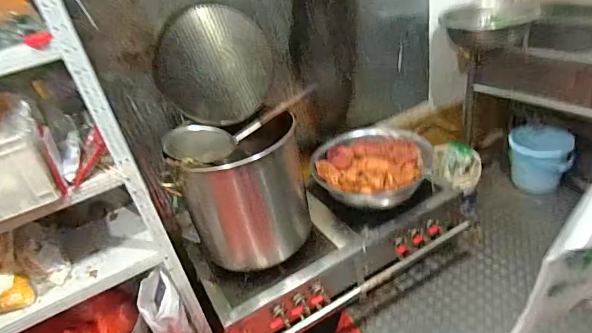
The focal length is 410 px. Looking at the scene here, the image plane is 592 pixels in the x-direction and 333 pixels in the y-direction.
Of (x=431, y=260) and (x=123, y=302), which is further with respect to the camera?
(x=431, y=260)

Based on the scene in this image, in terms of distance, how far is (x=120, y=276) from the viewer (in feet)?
4.61

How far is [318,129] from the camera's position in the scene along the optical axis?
78.42 inches

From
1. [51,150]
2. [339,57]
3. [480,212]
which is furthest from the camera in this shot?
[480,212]

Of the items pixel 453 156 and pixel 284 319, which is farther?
pixel 453 156

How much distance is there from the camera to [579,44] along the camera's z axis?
2.00 meters

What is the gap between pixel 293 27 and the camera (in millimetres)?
1758

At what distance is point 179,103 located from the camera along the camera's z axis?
1.64 metres

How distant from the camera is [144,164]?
172.5cm

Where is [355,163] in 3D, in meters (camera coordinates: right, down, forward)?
(0.265, -0.015, 1.825)

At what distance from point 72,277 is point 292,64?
1.21m

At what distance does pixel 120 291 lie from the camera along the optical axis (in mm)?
1587

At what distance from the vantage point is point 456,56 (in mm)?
2015

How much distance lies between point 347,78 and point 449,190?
0.70m

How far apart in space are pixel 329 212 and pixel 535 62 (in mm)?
1140

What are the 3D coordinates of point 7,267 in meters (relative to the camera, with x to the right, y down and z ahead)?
(-0.946, 0.330, 1.339)

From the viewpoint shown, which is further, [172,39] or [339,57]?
[339,57]

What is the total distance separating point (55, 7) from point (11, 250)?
81.4cm

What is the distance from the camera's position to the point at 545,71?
1.80 m

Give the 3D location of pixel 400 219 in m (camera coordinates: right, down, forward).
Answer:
(0.436, 0.220, 1.706)

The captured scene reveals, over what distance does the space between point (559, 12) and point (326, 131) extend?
4.277 ft

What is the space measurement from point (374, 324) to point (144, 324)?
0.93 meters

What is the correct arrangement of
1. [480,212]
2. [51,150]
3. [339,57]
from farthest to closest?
[480,212] > [339,57] > [51,150]
